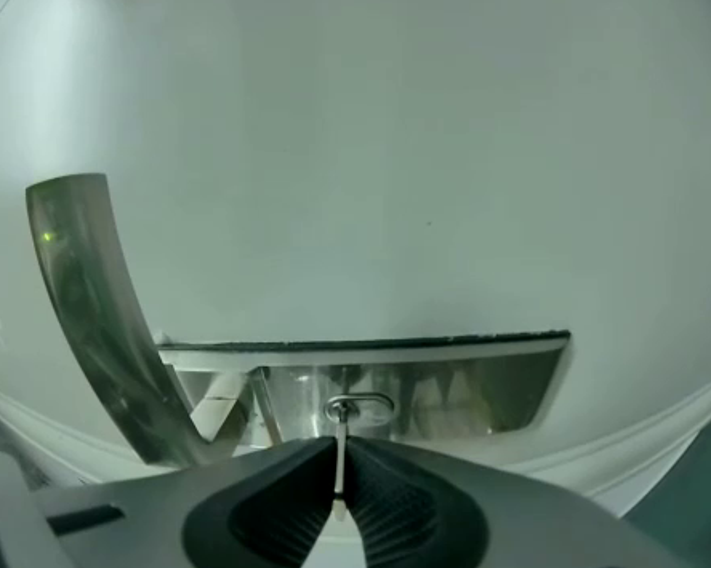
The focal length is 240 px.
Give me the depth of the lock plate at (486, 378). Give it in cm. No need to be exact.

I'd estimate 14 cm.

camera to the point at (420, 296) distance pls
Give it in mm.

Somewhere near 131 mm.

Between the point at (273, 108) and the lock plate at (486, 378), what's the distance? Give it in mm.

Best guess: 198 mm.

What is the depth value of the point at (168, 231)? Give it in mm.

Roughly 121 mm.

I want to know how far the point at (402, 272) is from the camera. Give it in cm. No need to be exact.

I'd say 13 cm.

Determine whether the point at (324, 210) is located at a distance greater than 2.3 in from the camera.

Yes.

